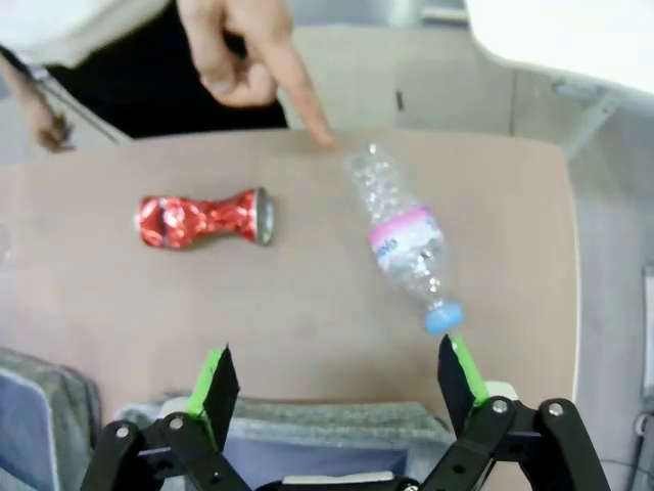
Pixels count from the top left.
[request] Please report the distance between the lens and the point at column 543, row 181.
[a] 33.4 cm
[b] 58.3 cm
[c] 19.1 cm
[d] 10.9 cm
[reply] a
[request] Say the depth of the crushed red can at column 199, row 217.
[a] 10.3 cm
[b] 31.9 cm
[c] 18.2 cm
[reply] b
[request] Is it the point at column 346, row 331 or the point at column 190, row 442 that's closer to the camera?
[a] the point at column 190, row 442
[b] the point at column 346, row 331
[reply] a
[request] Give me the direct distance from the point at column 493, row 257 to the crushed red can at column 199, row 217.
[a] 12.4 cm
[b] 5.7 cm
[c] 26.9 cm
[d] 2.6 cm
[reply] c
[request] Measured from the camera, is the point at column 165, row 429 farther than the point at column 300, row 170?
[a] No
[b] Yes
[reply] a
[request] The point at column 396, row 429: less than 44 cm from camera?
[a] Yes
[b] No
[reply] a
